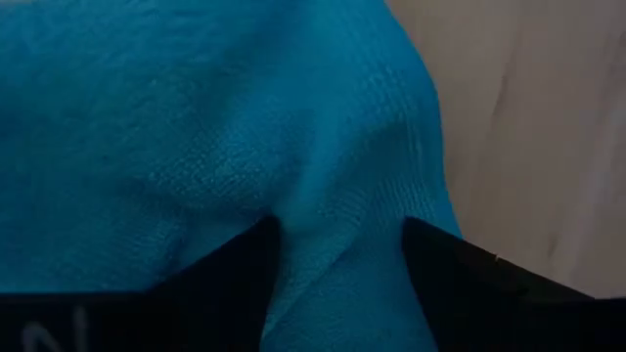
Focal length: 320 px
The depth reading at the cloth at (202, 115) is 9.2 cm.
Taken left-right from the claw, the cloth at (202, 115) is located 4.3 cm to the left.
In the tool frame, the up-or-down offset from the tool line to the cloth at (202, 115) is 4.1 cm up.
